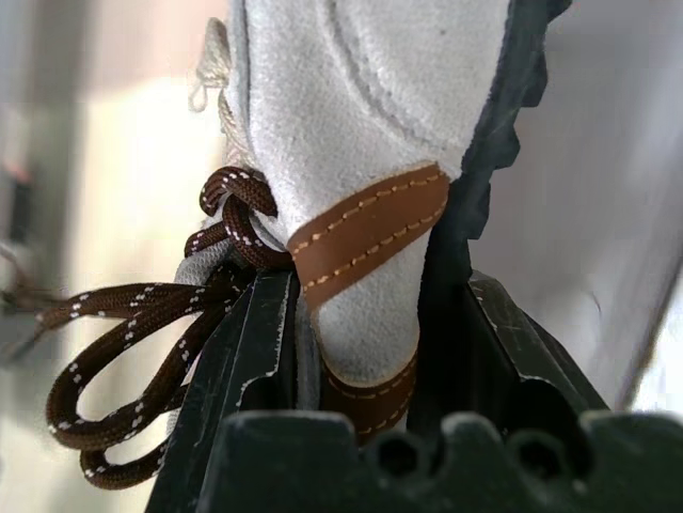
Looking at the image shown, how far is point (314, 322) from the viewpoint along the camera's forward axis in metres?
0.07

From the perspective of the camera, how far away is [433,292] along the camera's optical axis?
80mm

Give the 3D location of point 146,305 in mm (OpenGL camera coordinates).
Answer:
(-43, -11, -96)

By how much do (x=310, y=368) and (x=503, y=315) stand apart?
3.5cm

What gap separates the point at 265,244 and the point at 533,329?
52 millimetres

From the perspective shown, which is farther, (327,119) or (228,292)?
(228,292)

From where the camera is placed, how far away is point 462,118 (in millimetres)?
66

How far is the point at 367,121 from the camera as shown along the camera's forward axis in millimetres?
64

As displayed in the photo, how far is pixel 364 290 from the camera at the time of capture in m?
0.07

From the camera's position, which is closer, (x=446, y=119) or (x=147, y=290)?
(x=446, y=119)

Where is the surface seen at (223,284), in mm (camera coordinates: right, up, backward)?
(-25, -7, -93)

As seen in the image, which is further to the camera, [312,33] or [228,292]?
[228,292]

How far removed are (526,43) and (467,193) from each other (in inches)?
1.07

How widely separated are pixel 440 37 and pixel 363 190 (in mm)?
25

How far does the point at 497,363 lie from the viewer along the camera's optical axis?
6.7 centimetres

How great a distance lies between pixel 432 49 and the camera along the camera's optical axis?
0.202 feet

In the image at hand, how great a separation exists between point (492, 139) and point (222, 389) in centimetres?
6.2

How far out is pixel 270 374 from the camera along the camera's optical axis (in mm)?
60

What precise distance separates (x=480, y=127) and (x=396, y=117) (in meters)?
0.02

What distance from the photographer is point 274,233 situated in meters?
0.08

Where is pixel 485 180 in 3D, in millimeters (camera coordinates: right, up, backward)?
(27, 14, -78)
